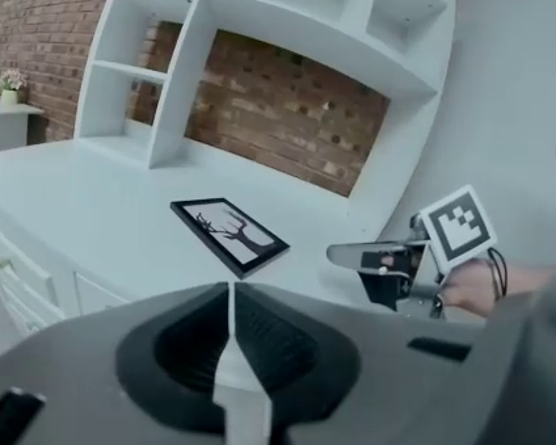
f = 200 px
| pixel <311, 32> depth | 39.1 cm. |
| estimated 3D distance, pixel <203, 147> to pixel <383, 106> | 76.9 cm. |
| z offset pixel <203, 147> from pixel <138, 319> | 58.6 cm. |
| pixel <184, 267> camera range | 24.8 cm. |
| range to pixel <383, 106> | 73.9 cm. |
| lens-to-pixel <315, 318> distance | 7.9 cm. |
